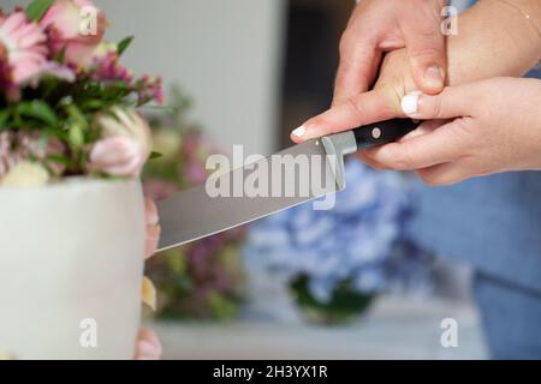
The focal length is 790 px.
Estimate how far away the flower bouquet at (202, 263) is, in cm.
118.5
